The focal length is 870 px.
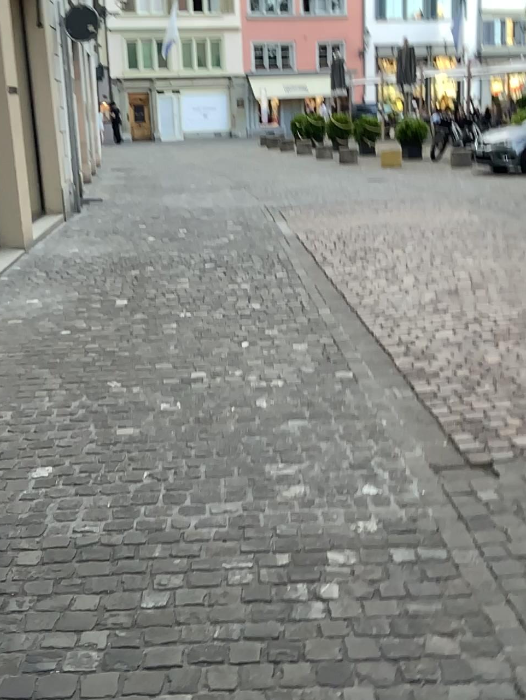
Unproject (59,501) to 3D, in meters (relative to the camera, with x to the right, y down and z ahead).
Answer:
(-0.73, 0.54, 3.19)

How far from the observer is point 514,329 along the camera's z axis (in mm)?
4917

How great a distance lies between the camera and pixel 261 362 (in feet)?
15.6

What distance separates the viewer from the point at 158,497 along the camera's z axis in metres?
3.20

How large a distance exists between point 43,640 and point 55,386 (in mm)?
2269

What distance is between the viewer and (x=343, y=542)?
284cm

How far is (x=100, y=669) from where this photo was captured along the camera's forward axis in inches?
87.4

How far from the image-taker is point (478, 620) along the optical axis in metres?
2.40

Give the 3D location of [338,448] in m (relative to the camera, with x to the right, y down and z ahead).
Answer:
(0.31, 0.40, 3.63)

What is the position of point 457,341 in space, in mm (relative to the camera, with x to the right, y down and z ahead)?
(1073, -45, 4820)

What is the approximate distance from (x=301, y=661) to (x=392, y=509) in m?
0.93

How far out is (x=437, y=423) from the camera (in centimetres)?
391

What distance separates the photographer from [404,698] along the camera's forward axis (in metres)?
2.10

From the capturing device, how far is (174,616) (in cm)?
244
